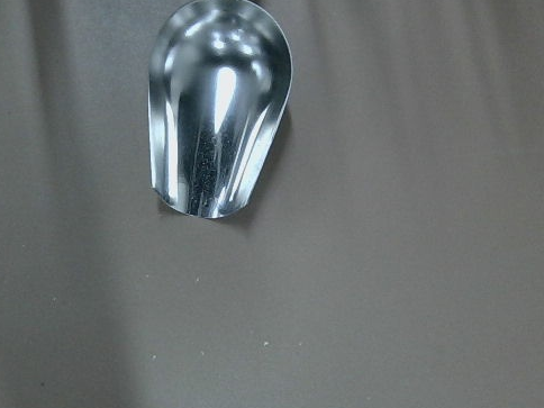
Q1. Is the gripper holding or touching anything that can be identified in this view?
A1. No gripper fingers are visible, so no grasp or contact can be confirmed.

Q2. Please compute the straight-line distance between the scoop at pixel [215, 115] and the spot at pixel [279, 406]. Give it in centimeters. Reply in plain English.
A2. Taking depth into account, the scoop at pixel [215, 115] and the spot at pixel [279, 406] are 21.2 centimetres apart.

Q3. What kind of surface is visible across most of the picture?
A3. A plain, smooth grey surface.

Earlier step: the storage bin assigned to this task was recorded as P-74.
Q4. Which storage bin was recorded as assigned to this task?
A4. Bin P-74.

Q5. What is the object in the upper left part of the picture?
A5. It is a shiny metal scoop.

